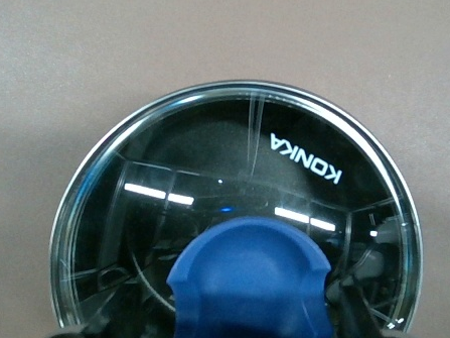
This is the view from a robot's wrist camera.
Query: How close are the fingertips to the lid at (242, 181), distance-wise?
Result: 0.061 meters.
